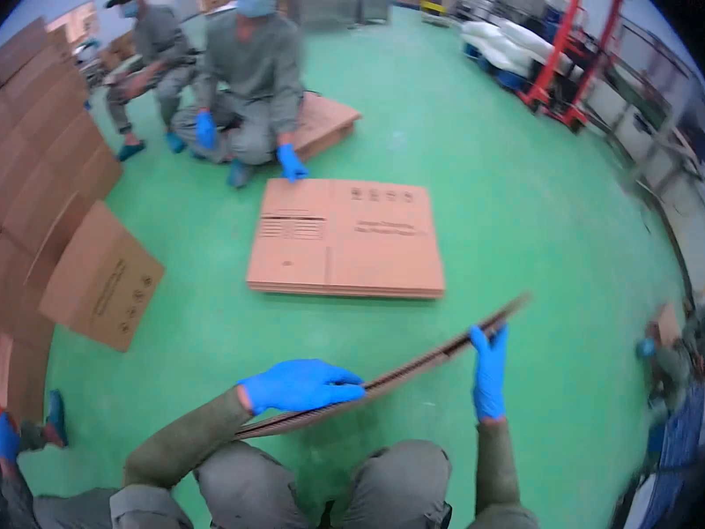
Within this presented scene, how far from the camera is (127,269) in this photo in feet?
2.091

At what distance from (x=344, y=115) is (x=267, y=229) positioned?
70.2 cm

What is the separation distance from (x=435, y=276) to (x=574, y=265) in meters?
1.368

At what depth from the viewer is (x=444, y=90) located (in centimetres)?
125.6

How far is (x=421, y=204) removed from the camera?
0.961m

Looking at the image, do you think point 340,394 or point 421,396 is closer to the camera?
point 340,394

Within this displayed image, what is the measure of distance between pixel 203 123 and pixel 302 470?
1.332 meters

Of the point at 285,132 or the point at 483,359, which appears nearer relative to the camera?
the point at 483,359

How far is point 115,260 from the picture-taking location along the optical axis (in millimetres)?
577

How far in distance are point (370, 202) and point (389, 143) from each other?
478 millimetres

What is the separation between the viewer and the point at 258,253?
79.8cm

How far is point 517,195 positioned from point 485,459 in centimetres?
158.0

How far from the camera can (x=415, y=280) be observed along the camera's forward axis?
2.683ft

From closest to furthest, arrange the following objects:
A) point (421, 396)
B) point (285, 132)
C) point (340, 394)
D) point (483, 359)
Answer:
point (340, 394)
point (483, 359)
point (421, 396)
point (285, 132)

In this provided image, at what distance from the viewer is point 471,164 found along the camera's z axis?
1.358 metres

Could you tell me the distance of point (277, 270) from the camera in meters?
0.777

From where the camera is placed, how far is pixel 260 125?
2.921 feet

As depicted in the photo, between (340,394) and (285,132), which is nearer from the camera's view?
(340,394)

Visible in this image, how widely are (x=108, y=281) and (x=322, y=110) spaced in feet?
3.621

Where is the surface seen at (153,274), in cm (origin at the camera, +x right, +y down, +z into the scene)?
(-68.8, 2.9, 75.9)

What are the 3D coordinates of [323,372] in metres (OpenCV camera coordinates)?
(-0.040, 0.151, 0.358)

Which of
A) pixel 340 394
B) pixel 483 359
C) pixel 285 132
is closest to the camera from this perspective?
pixel 340 394

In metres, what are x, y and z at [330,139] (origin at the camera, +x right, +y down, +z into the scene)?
(-0.094, -0.571, 1.137)
